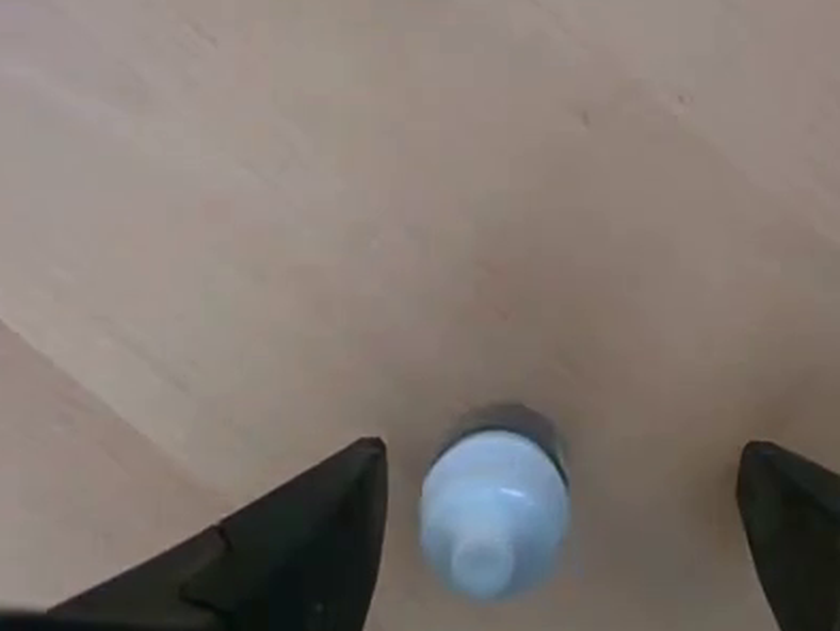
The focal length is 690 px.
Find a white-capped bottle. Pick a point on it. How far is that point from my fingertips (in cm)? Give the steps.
Where the fingertips would meet: at (573, 481), depth ≈ 10.9 cm
White-capped bottle: at (495, 487), depth ≈ 8.3 cm
Forward = object depth − fingertip depth = 8.3 − 10.9 = -2.6 cm
Right of the fingertips ≈ -1.2 cm
Down from the fingertips ≈ -0.4 cm
Straight-line distance = √(forward² + right² + down²) = √((-2.6)² + (-1.2)² + (-0.4)²) = 2.9 cm
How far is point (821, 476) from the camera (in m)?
0.089
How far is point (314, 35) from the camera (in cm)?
11.1
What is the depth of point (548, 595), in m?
0.115
